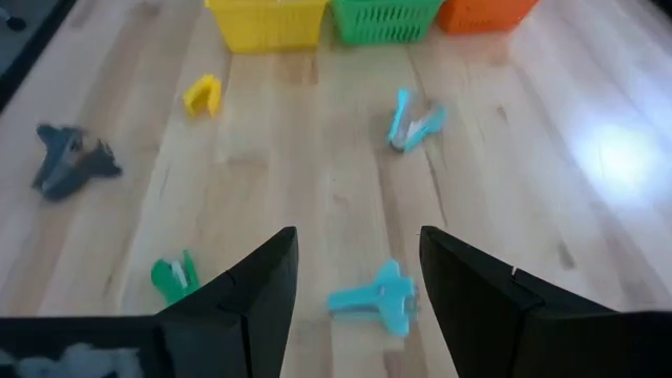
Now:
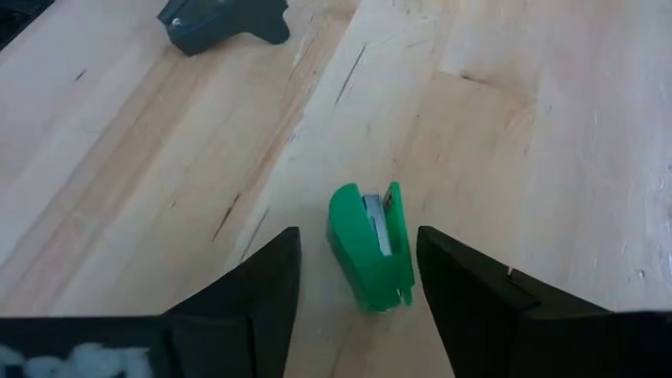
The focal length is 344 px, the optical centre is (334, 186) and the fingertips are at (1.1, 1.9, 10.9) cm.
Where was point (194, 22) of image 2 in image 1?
[56, 181]
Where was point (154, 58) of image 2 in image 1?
[35, 210]
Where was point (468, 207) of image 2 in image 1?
[241, 236]
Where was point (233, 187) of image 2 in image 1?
[106, 273]
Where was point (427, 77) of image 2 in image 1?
[208, 168]
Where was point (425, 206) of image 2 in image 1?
[218, 244]
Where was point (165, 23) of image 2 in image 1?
[36, 188]
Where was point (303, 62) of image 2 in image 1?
[135, 182]
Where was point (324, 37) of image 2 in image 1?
[145, 164]
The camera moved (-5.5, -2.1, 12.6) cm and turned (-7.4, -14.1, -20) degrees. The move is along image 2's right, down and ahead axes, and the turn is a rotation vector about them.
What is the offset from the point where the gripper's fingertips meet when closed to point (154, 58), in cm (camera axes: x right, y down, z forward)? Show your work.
Match in image 1: (35, 210)
Lens distortion: small
Without the rotation = (35, 210) rotated by (7.4, 14.1, 20) degrees = (170, 90)
Shift in y = 90 - 58 = 32 px
Pixels from centre = 90 - 186 = -96 px
Depth = (focal length × move down - pixels from centre × move ahead) / shift = (344 × (-2.1) - (-96) × 12.6) / 32 = (-722.4 - (-1209.6)) / 32 = 487.2 / 32 = 15.2 cm
Right of the camera = (x - centre x) × depth / focal length = (154 - 334) × 15.2 / 344 = -8.0 cm
Down from the camera = (y - centre y) × depth / focal length = (58 - 186) × 15.2 / 344 = -5.7 cm
Offset = (right, down, depth) - fingertips = (-8.0, -5.7, 15.2) - (1.1, 1.9, 10.9) = (-9.1, -7.6, 4.3) cm
Between the fingers? no
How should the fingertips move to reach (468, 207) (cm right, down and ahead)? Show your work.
Match in image 1: (241, 236)
Lens distortion: small
Without the rotation = (241, 236) rotated by (7.4, 14.1, 20) degrees = (323, 172)
Shift in x = 323 - 468 = -145 px
Pixels from centre = 323 - 334 = -11 px
Depth = (focal length × move right - pixels from centre × move ahead) / shift = (344 × (-5.5) - (-11) × 12.6) / (-145) = (-1892 - (-138.6)) / (-145) = -1753.4 / (-145) = 12.1 cm
Right of the camera = (x - centre x) × depth / focal length = (468 - 334) × 12.1 / 344 = 4.7 cm
Down from the camera = (y - centre y) × depth / focal length = (207 - 186) × 12.1 / 344 = 0.7 cm
Offset = (right, down, depth) - fingertips = (4.7, 0.7, 12.1) - (1.1, 1.9, 10.9) = (3.6, -1.2, 1.2) cm
Between the fingers? no
